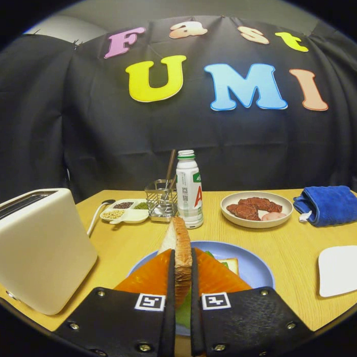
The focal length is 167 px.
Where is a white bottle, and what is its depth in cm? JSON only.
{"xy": [189, 190], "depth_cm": 37.3}
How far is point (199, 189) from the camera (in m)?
0.383
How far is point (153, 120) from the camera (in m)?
0.716
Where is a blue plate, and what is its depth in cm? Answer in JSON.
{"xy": [254, 264], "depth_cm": 21.4}
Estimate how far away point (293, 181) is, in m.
0.661
